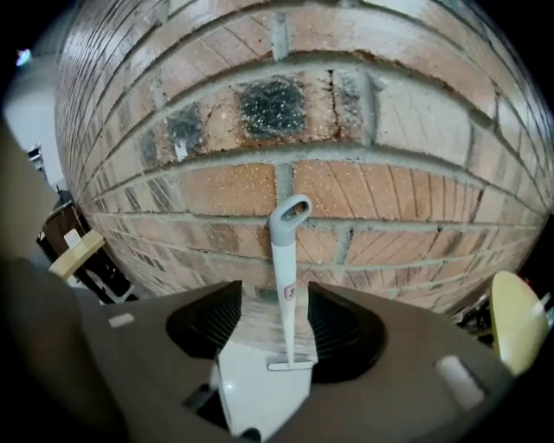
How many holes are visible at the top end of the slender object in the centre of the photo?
There is one hole.

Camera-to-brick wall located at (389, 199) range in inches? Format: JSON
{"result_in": 3.5}

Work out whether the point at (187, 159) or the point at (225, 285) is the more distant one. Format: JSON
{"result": "point at (187, 159)"}

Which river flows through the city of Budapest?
The Danube

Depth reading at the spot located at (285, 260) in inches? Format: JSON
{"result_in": 5.0}

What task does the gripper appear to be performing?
The gripper appears to be grasping or reaching for a slender white tool with a grey end.

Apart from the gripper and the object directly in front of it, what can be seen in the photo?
A brick wall, a pale yellow rounded object and some dark items at the left

